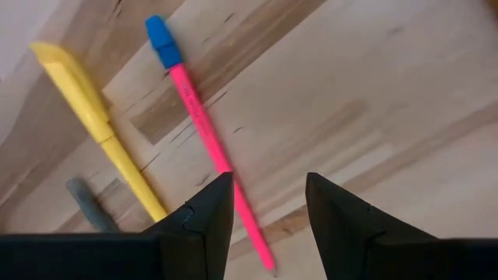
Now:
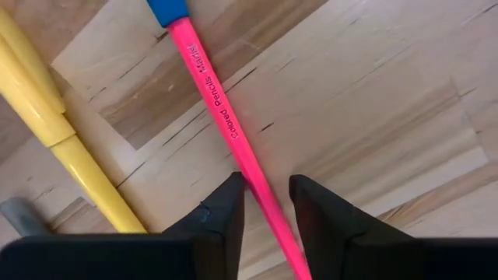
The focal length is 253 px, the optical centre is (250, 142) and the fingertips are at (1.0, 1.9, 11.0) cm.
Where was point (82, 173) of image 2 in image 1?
[119, 162]
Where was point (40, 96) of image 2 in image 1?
[93, 109]
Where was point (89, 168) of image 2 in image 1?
[123, 159]
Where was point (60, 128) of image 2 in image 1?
[105, 131]
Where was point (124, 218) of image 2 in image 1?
[145, 194]
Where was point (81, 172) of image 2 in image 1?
[118, 161]
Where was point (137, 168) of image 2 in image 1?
[154, 158]
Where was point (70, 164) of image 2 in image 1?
[111, 155]
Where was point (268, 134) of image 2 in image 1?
[238, 135]
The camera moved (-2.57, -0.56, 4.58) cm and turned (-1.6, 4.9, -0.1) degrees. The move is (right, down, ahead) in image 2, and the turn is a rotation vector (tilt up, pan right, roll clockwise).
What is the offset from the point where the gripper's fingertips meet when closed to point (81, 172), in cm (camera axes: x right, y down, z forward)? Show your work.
Match in image 1: (118, 161)
Lens distortion: small
Without the rotation = (118, 161) rotated by (1.6, -4.9, 0.1) degrees = (89, 154)
Shift in y = 154 - 172 = -18 px
Pixels from centre = 154 - 142 = 12 px
Depth = (focal length * move down - pixels from centre * move ahead) / shift = (253 * (-0.56) - 12 * 4.58) / (-18) = (-141.68 - 54.96) / (-18) = -196.64 / (-18) = 10.9 cm
Right of the camera = (x - centre x) * depth / focal length = (81 - 250) * 10.9 / 253 = -7.3 cm
Down from the camera = (y - centre y) * depth / focal length = (172 - 142) * 10.9 / 253 = 1.3 cm
Offset = (right, down, depth) - fingertips = (-7.3, 1.3, 10.9) - (1.0, 1.9, 11.0) = (-8.3, -0.6, -0.1) cm
Would closing now pinch that exact spot? no
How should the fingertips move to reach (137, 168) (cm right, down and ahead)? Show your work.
Match in image 1: (154, 158)
Lens distortion: small
Without the rotation = (154, 158) rotated by (1.6, -4.9, 0.1) degrees = (128, 151)
Shift in y = 151 - 168 = -17 px
Pixels from centre = 151 - 142 = 9 px
Depth = (focal length * move down - pixels from centre * move ahead) / shift = (253 * (-0.56) - 9 * 4.58) / (-17) = (-141.68 - 41.22) / (-17) = -182.9 / (-17) = 10.8 cm
Right of the camera = (x - centre x) * depth / focal length = (137 - 250) * 10.8 / 253 = -4.8 cm
Down from the camera = (y - centre y) * depth / focal length = (168 - 142) * 10.8 / 253 = 1.1 cm
Offset = (right, down, depth) - fingertips = (-4.8, 1.1, 10.8) - (1.0, 1.9, 11.0) = (-5.8, -0.8, -0.2) cm
Would closing now pinch that exact spot? no
